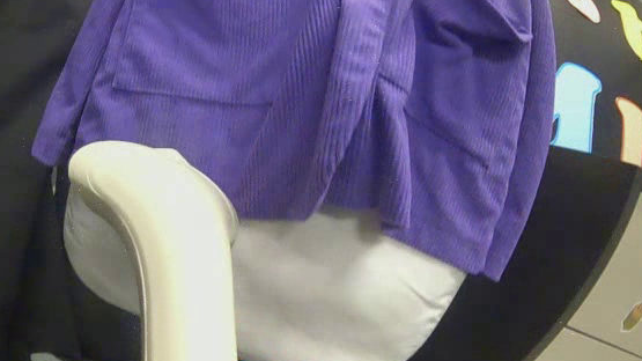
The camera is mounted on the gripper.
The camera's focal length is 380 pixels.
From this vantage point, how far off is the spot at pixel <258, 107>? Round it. Depth: 0.25 m.
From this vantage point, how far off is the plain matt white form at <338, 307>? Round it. Depth: 0.26 m.
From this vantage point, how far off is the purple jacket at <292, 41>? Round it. Depth: 0.25 m.
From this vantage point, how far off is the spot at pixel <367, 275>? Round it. Depth: 0.26 m.
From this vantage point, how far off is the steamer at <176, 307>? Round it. Depth: 0.11 m.
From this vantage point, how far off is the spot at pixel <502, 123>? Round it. Depth: 0.25 m.
